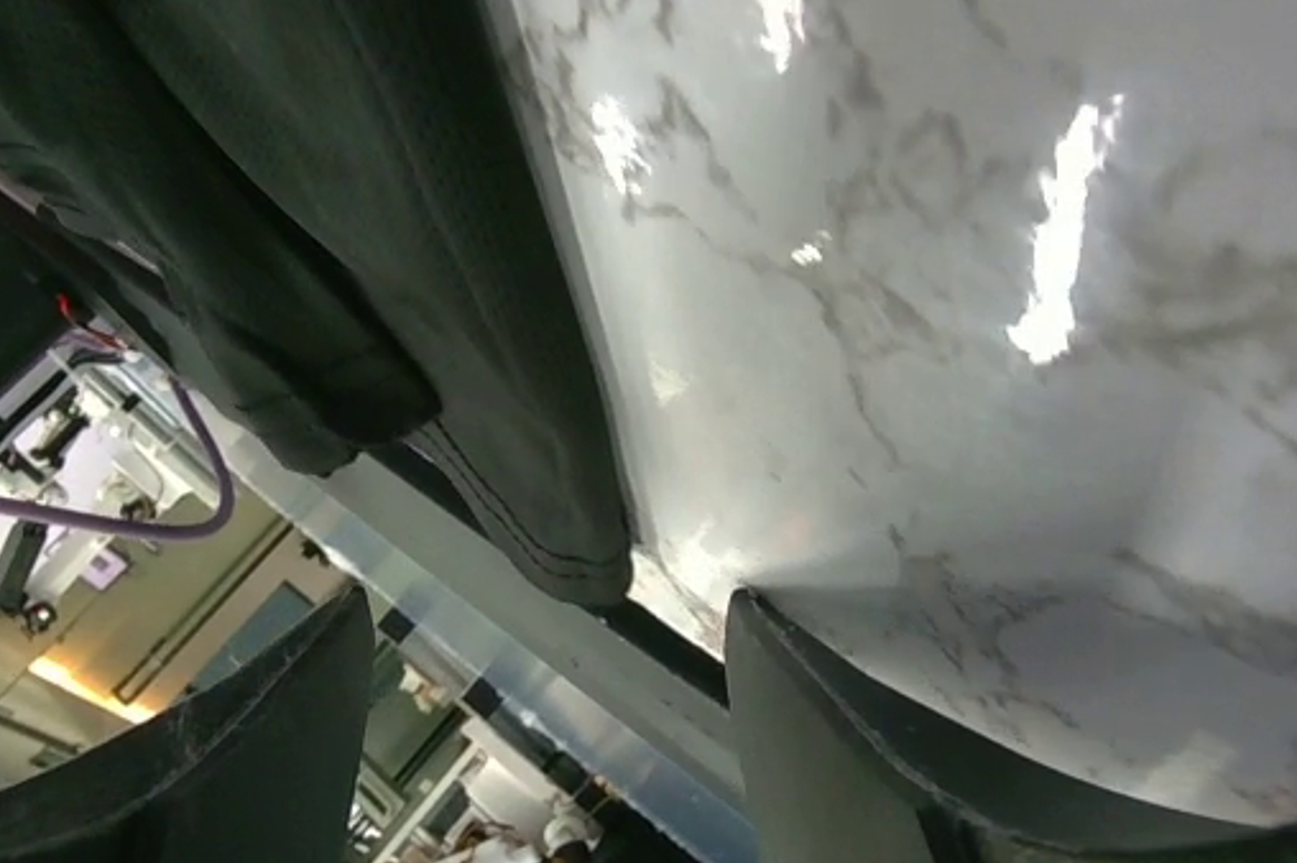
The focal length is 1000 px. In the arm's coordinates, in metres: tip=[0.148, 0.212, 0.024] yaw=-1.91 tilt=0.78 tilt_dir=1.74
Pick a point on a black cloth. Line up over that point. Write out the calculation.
Black cloth: at (228, 62)
Where the gripper would land: (599, 556)
Offset right in the picture ≈ -0.055 m
Offset up in the picture ≈ 0.063 m
Picture right, in the arm's axes = (cos(yaw), sin(yaw)) = (cos(-1.91), sin(-1.91)) = (-0.333, -0.943)
Picture up, in the arm's axes = (-sin(yaw), cos(yaw)) = (0.943, -0.333)
Move = offset right × picture right + offset up × picture up = -0.055 × (-0.333, -0.943) + 0.063 × (0.943, -0.333) = (0.078, 0.031) m
New position = tip + move = (0.148, 0.212) + (0.078, 0.031) = (0.226, 0.243) m
Length of the move = √(0.078² + 0.031²) = 0.084 m
Already lined up (within 0.02 m)? 0.084 ≥ 0.02, so no
